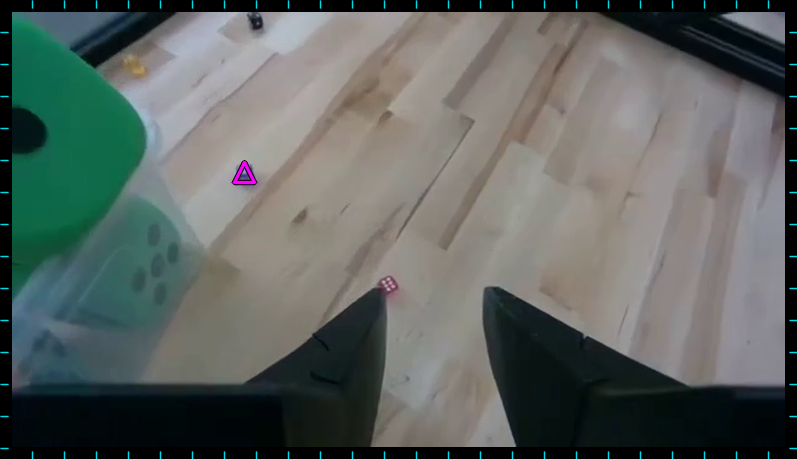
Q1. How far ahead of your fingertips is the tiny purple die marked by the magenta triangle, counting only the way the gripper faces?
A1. 256 millimeters

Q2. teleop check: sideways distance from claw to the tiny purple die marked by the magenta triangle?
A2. 154 millimeters left

